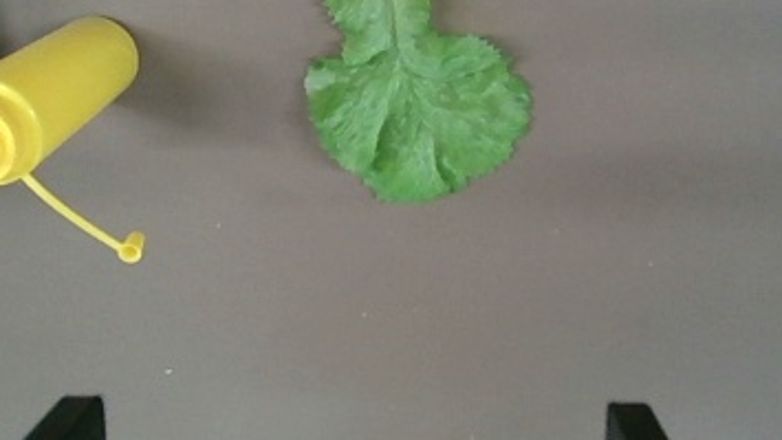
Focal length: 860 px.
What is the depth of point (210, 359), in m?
0.55
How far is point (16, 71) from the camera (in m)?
0.37
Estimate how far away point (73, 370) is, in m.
0.55
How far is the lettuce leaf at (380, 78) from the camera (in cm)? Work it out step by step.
Physical span: about 9.1 cm
Endpoints: (314, 124), (446, 33)
Span in pixels = sqrt((446 - 314)^2 + (124 - 33)^2) = 160 px
Depth = focal length * physical span / span in pixels = 860 * 9.1 / 160 = 48.9 cm
